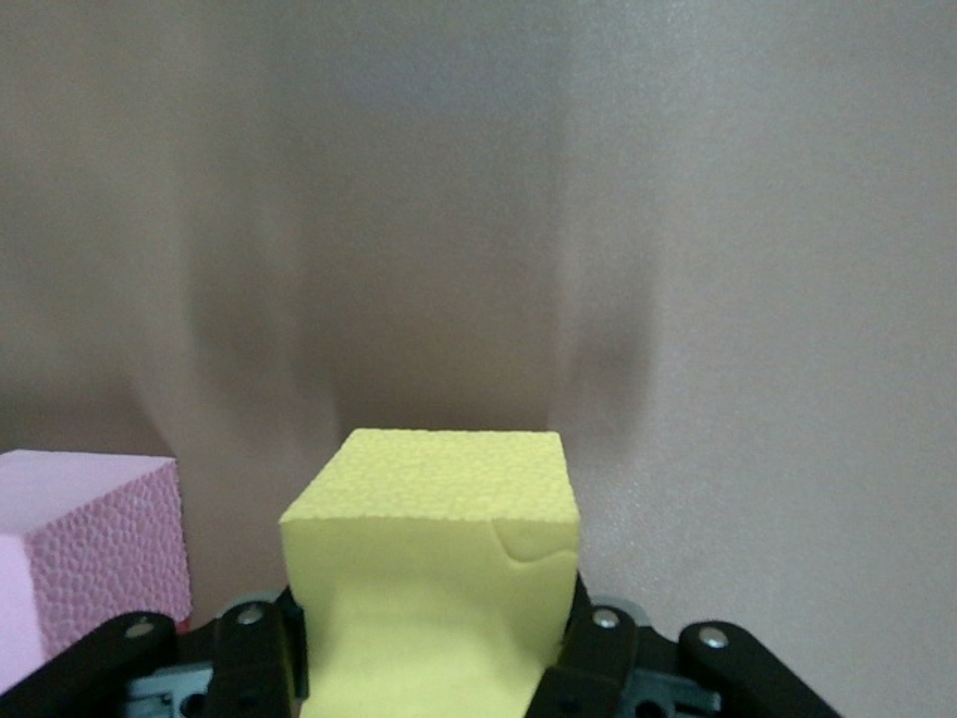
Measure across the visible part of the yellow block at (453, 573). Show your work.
Real span ≈ 5.7 cm
Opposite edges: (289, 573), (574, 573)
Span in pixels = 574 - 289 = 285 px
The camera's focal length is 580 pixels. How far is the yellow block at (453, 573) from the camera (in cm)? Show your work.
Distance = focal length * real span / span in pixels = 580 * 5.7 / 285 = 11.6 cm
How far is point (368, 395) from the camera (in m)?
0.187
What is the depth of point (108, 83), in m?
0.179
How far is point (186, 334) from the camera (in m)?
0.190
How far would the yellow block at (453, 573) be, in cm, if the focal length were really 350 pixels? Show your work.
Distance = focal length * real span / span in pixels = 350 * 5.7 / 285 = 7.0 cm
